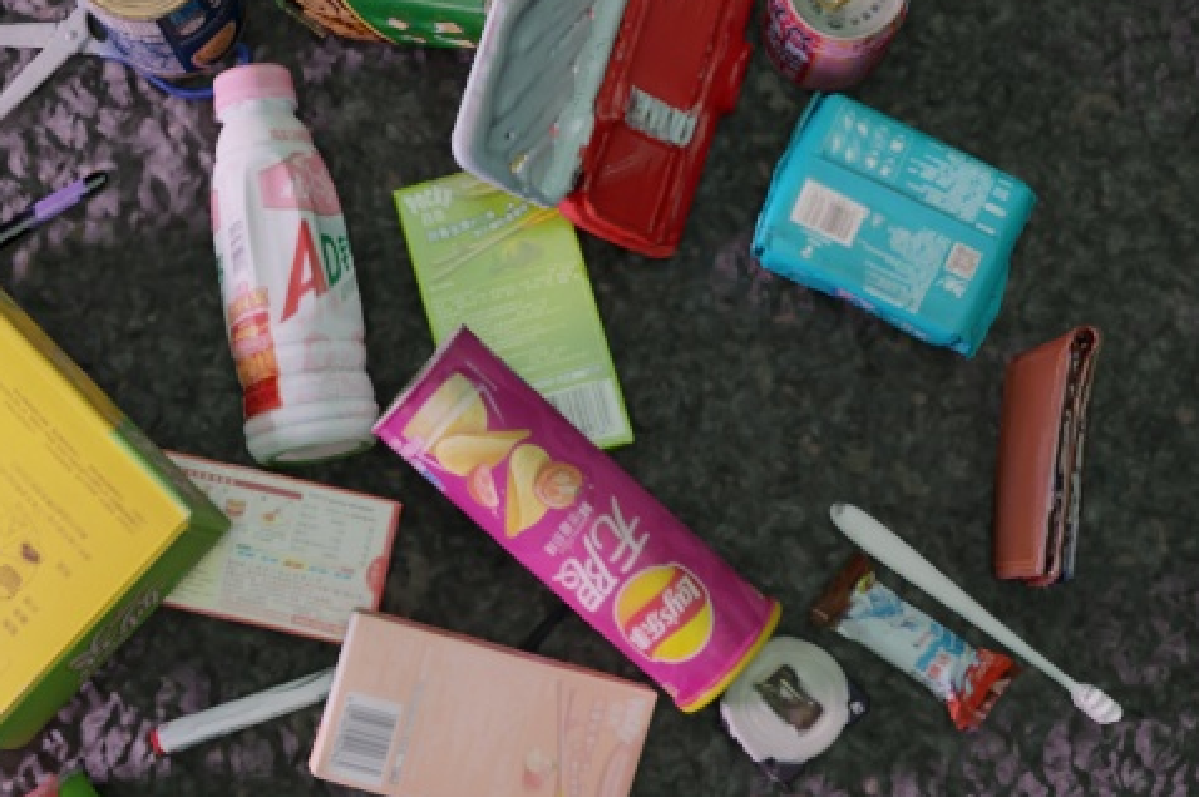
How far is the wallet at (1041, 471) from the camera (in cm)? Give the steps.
Endpoints: (1069, 329), (1039, 586)
True span ≈ 12.7 cm
Apparent span = √((1069 − 1039)² + (586 − 329)²) = 259 px
Focal length ≈ 2300 px
Distance from the camera = focal length × true span ÷ apparent span = 2300 × 12.7 ÷ 259 = 112.8 cm
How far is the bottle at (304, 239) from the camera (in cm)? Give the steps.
Endpoints: (251, 64), (317, 460)
True span ≈ 20.1 cm
Apparent span = √((317 − 251)² + (460 − 64)²) = 401 px
Distance from the camera = focal length × true span ÷ apparent span = 2300 × 20.1 ÷ 401 = 115.3 cm
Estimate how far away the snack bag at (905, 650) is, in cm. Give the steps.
Endpoints: (832, 580), (996, 703)
True span ≈ 10.3 cm
Apparent span = √((996 − 832)² + (703 − 580)²) = 205 px
Distance from the camera = focal length × true span ÷ apparent span = 2300 × 10.3 ÷ 205 = 115.6 cm
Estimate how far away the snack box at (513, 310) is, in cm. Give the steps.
Endpoints: (399, 190), (628, 444)
True span ≈ 17.3 cm
Apparent span = √((628 − 399)² + (444 − 190)²) = 342 px
Distance from the camera = focal length × true span ÷ apparent span = 2300 × 17.3 ÷ 342 = 116.3 cm
